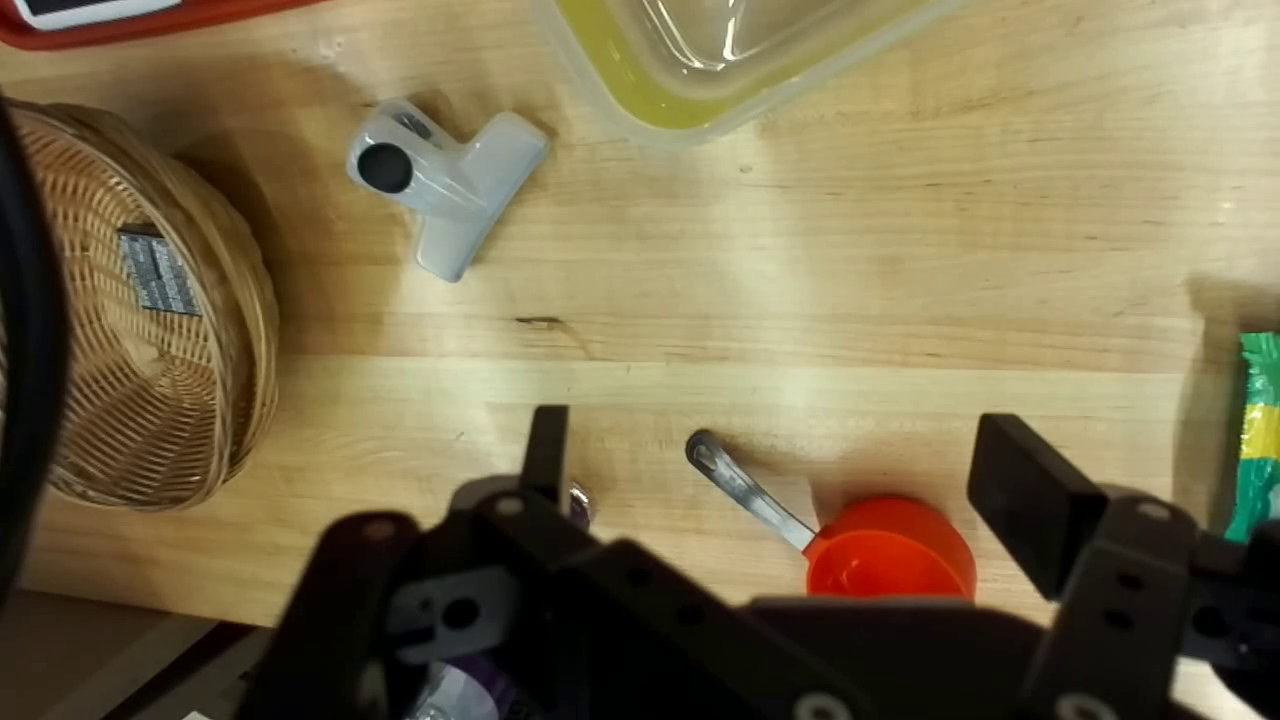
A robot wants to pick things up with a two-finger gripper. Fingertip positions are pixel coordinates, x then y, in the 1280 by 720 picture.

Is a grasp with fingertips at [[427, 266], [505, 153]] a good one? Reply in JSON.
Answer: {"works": false, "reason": "slips"}

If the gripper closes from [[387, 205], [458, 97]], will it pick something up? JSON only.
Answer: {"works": true}

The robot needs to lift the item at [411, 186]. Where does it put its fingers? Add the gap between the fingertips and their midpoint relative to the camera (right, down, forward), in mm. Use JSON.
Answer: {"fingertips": [[402, 219], [452, 113]], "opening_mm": 59, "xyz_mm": [-96, -86, 327]}

